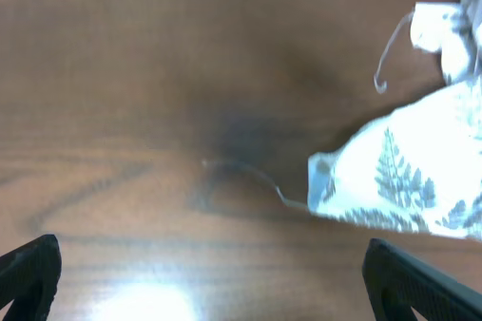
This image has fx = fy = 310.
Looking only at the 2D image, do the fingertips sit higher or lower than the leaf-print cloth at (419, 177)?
lower
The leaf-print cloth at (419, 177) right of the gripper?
yep
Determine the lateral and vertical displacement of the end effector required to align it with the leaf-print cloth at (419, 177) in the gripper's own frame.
0.157 m right and 0.045 m down
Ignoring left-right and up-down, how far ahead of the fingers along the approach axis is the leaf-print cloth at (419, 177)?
0.131 m
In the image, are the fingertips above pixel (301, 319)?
yep
